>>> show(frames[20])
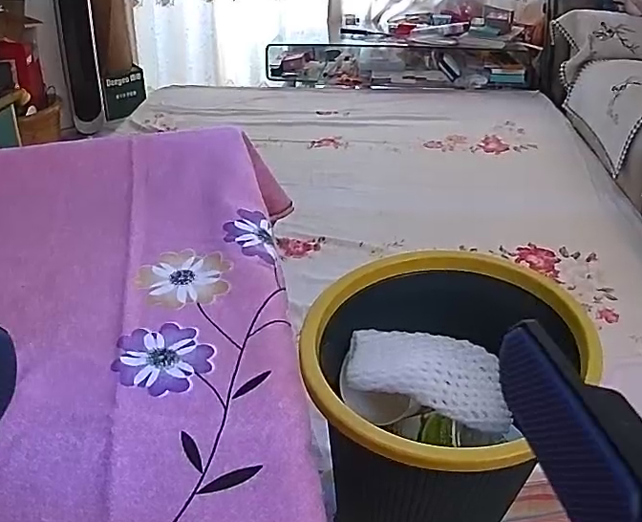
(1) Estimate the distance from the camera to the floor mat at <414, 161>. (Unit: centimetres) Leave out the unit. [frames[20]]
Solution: 183.6
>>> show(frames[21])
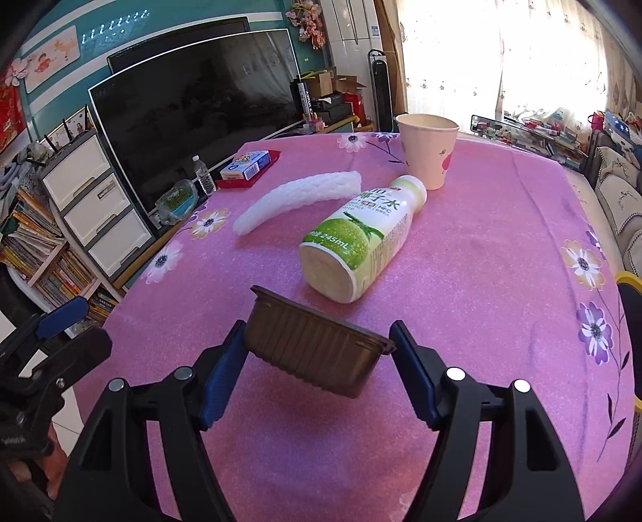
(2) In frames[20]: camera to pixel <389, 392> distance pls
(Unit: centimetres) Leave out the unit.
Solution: 42.7
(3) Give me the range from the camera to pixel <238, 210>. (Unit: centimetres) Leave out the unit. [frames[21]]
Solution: 31.7
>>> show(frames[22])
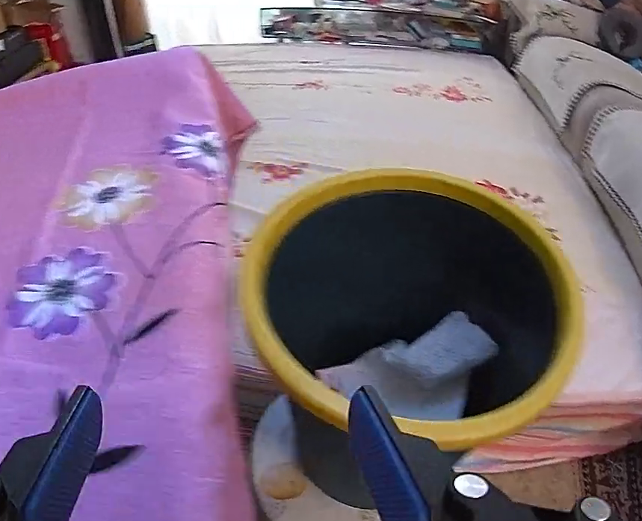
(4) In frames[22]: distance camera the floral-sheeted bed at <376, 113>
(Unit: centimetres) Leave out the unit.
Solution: 153.7
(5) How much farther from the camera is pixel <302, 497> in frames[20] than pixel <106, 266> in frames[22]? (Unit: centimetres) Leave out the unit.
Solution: 5.0
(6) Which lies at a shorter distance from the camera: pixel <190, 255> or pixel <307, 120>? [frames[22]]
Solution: pixel <190, 255>
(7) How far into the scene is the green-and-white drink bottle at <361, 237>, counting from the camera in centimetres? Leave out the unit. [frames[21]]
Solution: 15.9
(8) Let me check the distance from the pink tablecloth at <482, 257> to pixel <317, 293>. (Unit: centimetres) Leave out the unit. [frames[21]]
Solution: 15.4
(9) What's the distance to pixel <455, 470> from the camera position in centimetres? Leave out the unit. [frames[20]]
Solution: 34.0
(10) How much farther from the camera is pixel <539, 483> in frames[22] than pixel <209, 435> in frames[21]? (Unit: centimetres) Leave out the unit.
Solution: 66.6
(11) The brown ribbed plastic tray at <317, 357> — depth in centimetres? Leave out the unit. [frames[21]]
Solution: 9.0
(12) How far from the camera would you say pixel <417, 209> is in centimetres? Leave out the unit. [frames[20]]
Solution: 157.1
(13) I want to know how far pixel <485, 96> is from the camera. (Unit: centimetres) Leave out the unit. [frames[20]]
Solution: 238.1
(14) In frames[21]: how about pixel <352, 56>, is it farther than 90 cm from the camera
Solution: yes
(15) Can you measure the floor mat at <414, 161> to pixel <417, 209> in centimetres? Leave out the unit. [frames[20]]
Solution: 31.8
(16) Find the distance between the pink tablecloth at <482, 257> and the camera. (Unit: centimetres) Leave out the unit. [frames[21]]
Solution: 19.1
